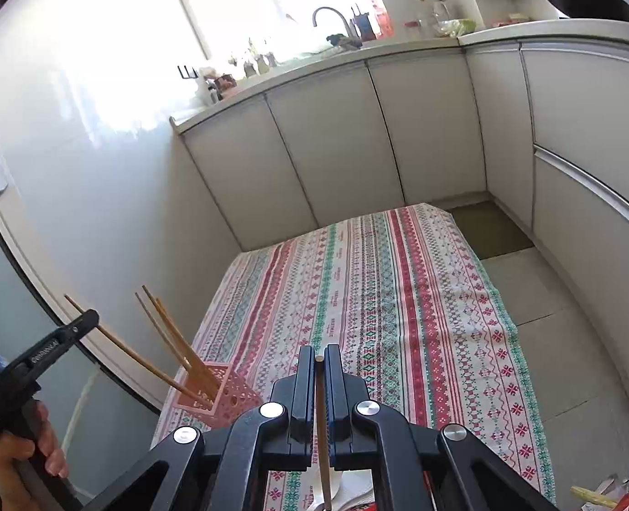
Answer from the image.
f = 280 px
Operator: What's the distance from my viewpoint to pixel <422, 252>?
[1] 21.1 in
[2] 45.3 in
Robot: 1
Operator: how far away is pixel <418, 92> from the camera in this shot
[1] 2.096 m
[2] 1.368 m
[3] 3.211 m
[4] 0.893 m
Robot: 4
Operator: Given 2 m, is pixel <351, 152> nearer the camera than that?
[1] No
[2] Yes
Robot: 2
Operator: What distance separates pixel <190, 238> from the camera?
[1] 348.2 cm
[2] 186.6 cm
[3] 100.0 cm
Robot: 3
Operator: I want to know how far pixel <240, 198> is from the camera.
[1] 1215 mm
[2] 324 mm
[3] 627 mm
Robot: 1
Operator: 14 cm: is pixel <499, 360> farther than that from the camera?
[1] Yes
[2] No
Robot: 1
